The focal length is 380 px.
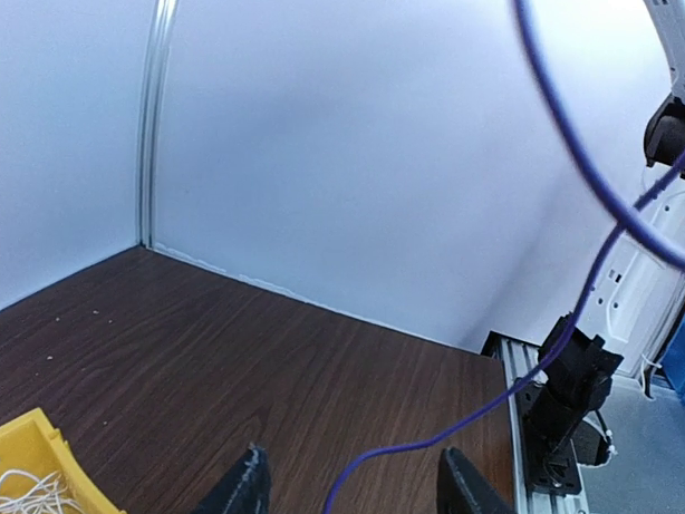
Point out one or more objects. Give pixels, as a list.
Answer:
- purple cable (424,445)

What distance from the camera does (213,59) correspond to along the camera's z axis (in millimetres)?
579

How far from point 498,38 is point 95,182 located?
0.697 m

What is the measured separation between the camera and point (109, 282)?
0.531m

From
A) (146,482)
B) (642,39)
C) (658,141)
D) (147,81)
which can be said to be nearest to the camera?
(146,482)

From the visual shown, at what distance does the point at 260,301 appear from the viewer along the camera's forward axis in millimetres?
574

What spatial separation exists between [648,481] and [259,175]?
29.17 inches

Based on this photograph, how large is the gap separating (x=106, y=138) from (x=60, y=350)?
0.388 metres

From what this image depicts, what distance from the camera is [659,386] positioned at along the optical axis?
490mm

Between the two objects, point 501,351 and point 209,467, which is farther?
point 501,351

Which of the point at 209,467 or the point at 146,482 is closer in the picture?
the point at 146,482

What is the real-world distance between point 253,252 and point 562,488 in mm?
598

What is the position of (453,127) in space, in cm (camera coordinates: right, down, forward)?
(16.1, -19.0, 51.2)

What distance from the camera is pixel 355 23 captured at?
49.8cm

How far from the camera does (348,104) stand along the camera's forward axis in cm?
54.3

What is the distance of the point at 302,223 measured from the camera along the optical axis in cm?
62.6

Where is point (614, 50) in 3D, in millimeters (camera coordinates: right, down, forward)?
(395, -309, 395)

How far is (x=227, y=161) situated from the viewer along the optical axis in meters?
0.631
